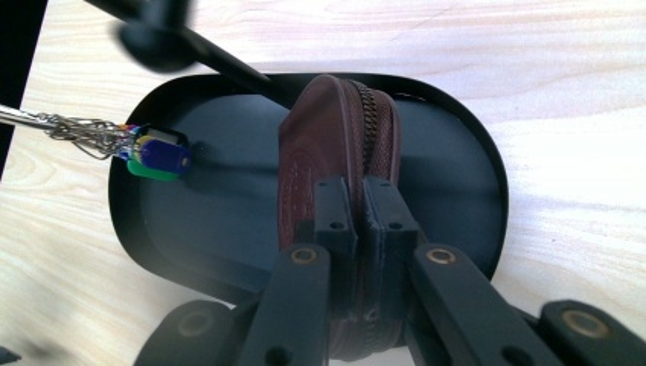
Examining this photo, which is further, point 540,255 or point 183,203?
point 183,203

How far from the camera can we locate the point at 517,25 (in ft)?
0.617

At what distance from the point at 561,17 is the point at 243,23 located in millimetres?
223

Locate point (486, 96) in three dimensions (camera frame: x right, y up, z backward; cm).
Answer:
(9.5, 5.0, -19.1)

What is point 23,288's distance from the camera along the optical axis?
36.0 centimetres

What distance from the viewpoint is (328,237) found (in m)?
0.076

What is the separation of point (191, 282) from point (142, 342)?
0.081m

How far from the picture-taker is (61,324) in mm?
324

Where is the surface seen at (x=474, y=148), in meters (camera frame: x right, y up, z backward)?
(0.086, 0.019, -0.187)

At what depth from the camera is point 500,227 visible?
0.177 m

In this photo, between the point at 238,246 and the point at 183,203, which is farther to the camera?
the point at 183,203

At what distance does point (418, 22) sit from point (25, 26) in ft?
1.694

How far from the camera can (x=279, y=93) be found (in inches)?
8.83

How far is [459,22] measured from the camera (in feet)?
0.662

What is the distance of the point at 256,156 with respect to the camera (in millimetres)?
250

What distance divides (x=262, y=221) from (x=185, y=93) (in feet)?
0.429

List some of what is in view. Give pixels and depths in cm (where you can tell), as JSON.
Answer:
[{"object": "black oval tray", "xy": [471, 160], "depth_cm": 18.7}, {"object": "brown zip pouch", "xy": [335, 144]}, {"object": "tags", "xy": [157, 154], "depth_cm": 24.0}]

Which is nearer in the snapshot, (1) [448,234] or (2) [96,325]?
(1) [448,234]
